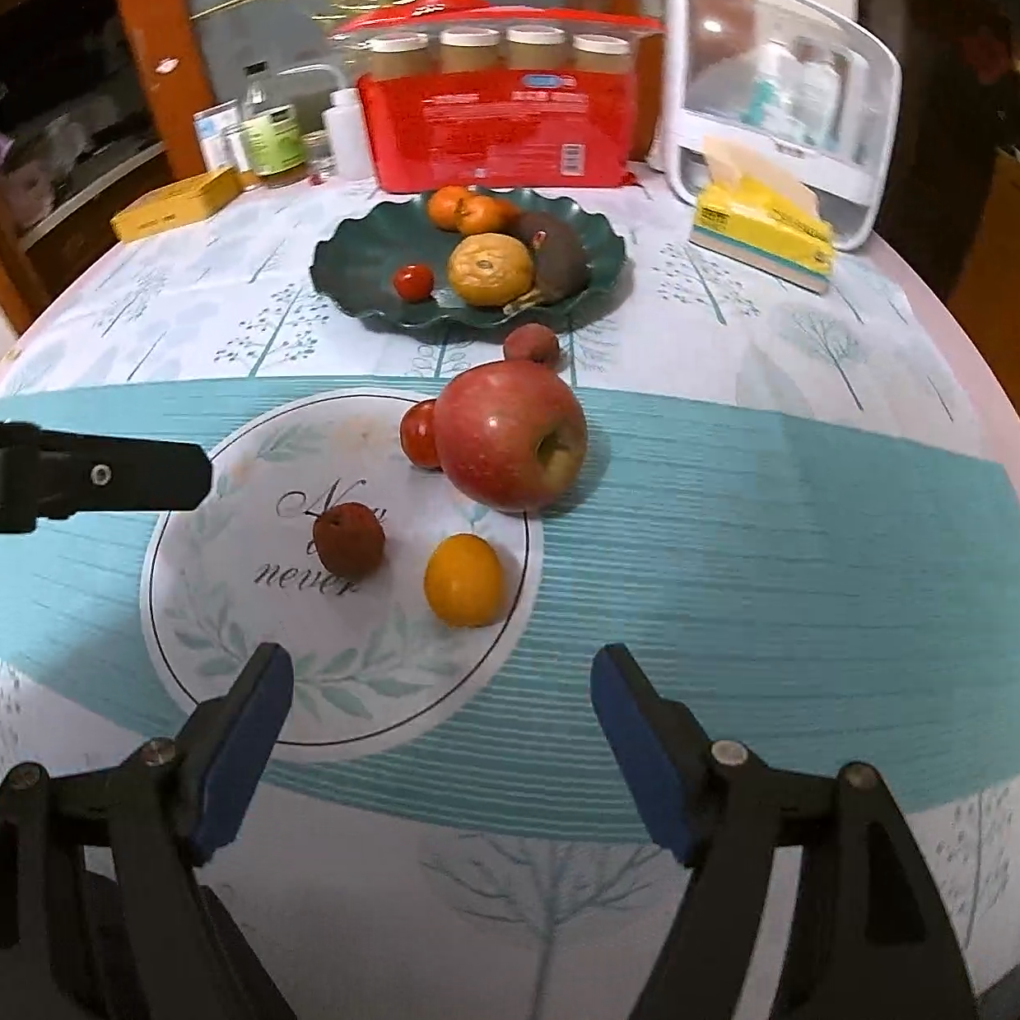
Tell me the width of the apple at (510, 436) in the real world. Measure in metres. ~0.06 m.
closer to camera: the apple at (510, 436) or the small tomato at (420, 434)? The apple.
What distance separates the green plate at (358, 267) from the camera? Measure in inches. ~14 in.
